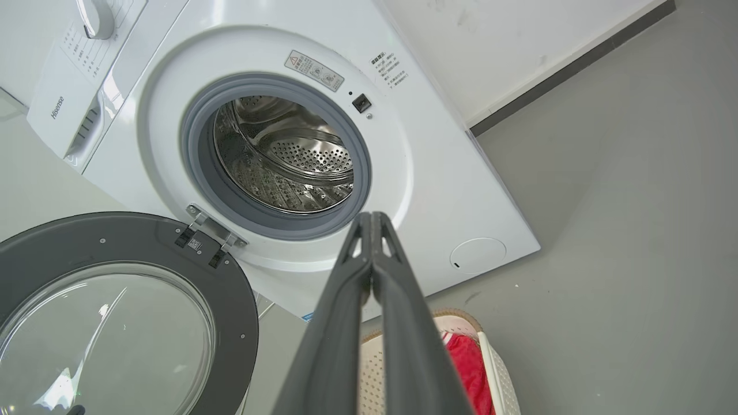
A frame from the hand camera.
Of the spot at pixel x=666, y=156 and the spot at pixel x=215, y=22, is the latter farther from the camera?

Nope.

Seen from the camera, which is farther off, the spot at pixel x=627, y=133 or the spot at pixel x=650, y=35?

spot at pixel x=650, y=35

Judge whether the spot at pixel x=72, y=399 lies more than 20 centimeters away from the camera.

Yep.

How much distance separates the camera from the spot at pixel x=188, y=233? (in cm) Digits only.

55.8

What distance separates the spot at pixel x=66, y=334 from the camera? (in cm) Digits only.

41.2

